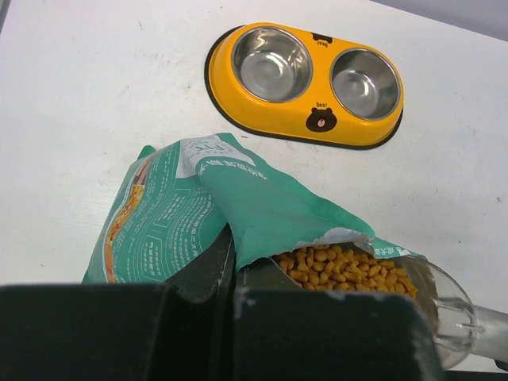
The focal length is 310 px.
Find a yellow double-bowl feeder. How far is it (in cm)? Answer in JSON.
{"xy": [284, 82], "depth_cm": 54.8}
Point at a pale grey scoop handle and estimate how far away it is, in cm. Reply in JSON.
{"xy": [490, 344], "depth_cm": 16.9}
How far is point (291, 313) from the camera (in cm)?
3.2
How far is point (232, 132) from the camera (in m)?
0.521
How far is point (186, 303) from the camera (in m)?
0.042
